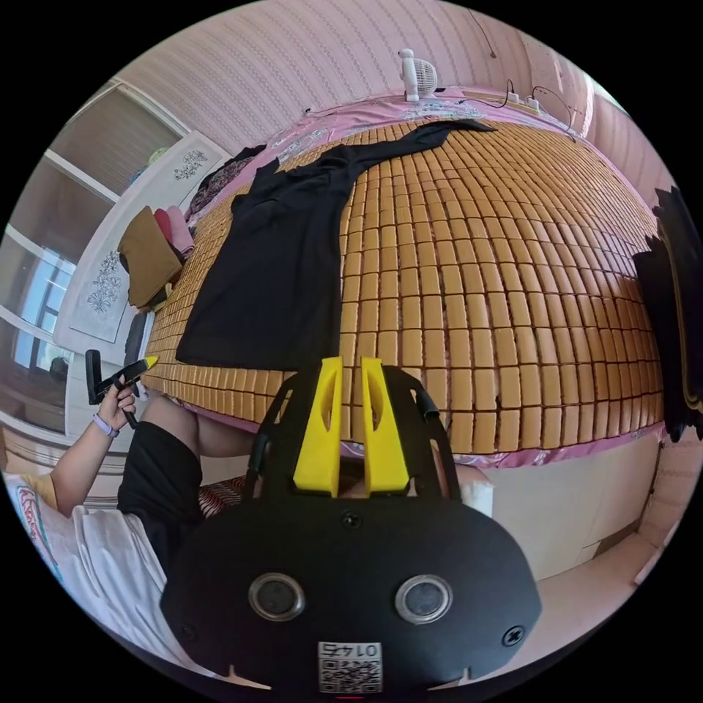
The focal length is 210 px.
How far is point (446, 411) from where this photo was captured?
0.163 metres

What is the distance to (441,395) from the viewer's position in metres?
0.167

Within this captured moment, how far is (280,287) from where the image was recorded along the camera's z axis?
0.262 meters

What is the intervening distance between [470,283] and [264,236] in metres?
0.337

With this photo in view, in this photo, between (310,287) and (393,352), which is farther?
(310,287)

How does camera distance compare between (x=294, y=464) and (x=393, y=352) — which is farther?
(x=393, y=352)

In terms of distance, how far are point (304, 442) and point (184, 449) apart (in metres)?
0.504

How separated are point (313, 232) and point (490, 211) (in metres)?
0.246

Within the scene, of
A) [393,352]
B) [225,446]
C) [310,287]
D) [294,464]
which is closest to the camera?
[294,464]

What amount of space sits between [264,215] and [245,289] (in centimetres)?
16.9

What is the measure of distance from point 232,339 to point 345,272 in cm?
19.3

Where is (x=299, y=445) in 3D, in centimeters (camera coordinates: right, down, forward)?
(-1.9, 3.1, 6.8)

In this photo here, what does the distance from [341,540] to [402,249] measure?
254mm

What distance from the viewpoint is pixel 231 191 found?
585mm

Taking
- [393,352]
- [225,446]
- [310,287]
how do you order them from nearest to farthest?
[393,352] < [310,287] < [225,446]

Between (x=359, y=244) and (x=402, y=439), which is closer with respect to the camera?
(x=402, y=439)

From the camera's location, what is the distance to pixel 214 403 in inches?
10.58

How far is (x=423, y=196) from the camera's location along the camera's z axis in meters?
0.226

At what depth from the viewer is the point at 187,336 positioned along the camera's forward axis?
348 mm

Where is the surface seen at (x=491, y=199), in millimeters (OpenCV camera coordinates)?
(187, -212, 186)

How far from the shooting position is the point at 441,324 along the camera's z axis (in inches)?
7.12

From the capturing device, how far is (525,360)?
14.4 centimetres

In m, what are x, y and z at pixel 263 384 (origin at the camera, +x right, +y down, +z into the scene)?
(-0.109, 0.033, 0.237)
